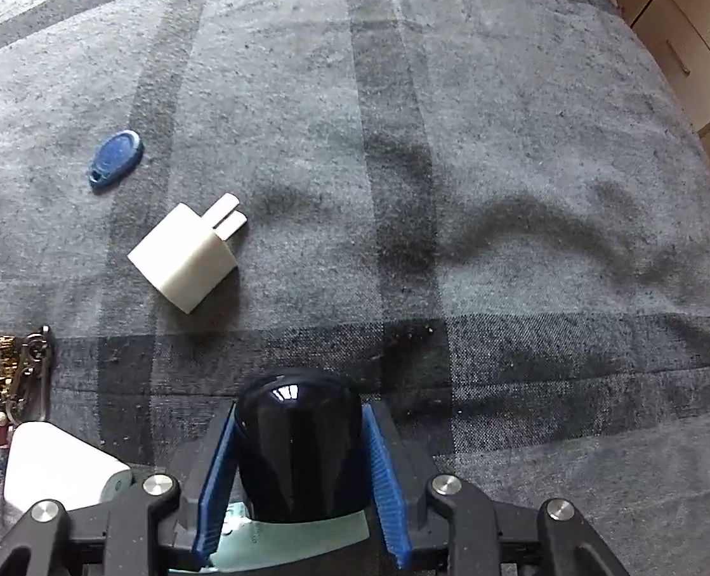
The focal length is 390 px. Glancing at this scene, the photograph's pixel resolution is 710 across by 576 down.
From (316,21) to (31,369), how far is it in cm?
23.3

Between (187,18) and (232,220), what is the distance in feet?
0.503

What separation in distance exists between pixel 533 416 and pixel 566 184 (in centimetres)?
10.6

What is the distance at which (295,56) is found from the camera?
17.5 cm

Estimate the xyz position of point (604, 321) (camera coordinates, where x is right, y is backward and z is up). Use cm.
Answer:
(11.1, -14.6, -1.3)

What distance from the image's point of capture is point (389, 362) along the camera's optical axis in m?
0.140

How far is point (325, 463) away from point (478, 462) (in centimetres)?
6.7

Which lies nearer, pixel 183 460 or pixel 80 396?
pixel 183 460

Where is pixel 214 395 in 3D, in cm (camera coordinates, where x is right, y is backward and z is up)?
(-5.1, -13.2, -3.9)

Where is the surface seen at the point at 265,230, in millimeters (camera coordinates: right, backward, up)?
(-34, -149, 22)

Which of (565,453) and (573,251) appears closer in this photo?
(565,453)

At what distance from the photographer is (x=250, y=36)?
0.178 m

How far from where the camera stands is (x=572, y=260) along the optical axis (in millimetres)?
154

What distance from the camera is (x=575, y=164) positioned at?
166 millimetres

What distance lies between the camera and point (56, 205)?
147mm

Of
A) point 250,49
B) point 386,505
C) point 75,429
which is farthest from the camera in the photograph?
point 250,49

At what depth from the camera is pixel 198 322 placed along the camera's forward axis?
0.456ft

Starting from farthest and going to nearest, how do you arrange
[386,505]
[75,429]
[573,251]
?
1. [573,251]
2. [75,429]
3. [386,505]

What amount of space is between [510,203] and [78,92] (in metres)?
0.237

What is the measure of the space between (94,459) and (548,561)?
149mm

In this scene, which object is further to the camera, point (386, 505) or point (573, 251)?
point (573, 251)

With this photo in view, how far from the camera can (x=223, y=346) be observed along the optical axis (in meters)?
0.137

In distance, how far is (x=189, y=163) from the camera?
0.511 feet
